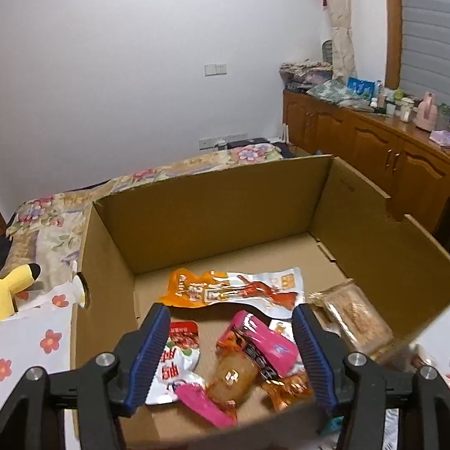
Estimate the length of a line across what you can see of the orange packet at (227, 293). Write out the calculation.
Actual size ≈ 16.2 cm
Edges: (163, 294), (304, 293)
Size in the image = √((304 − 163)² + (294 − 293)²) = 141 px
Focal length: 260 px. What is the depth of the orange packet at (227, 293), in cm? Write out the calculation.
Depth = focal length × actual size / size in the image = 260 × 16.2 / 141 = 29.9 cm
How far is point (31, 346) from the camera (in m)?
0.24
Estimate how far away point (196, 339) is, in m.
0.25
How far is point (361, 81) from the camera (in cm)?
142.8
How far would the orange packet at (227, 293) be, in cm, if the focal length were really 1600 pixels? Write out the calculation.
Depth = focal length × actual size / size in the image = 1600 × 16.2 / 141 = 183.8 cm
